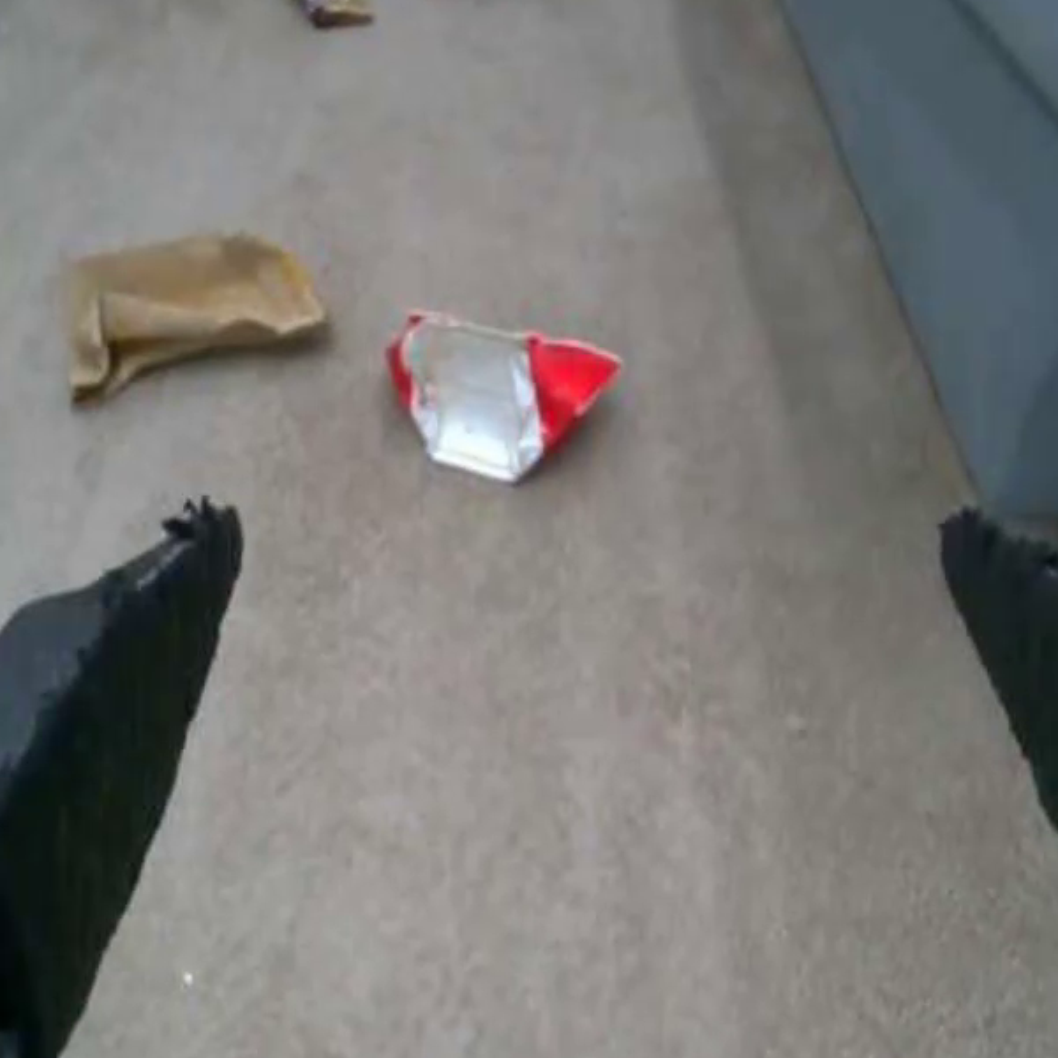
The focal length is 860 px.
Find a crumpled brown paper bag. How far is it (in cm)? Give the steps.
Position in the image: (180, 307)
Endpoints: (68, 334), (305, 268)
Span in the image = √((305 - 68)² + (334 - 268)²) = 246 px
Physical span ≈ 16.4 cm
Depth = focal length · physical span / span in the image = 860 · 16.4 / 246 = 57.3 cm
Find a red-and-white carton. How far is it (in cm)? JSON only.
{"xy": [498, 388], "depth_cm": 54.7}
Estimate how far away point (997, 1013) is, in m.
0.380
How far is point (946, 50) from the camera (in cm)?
57.9
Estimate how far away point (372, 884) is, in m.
0.410
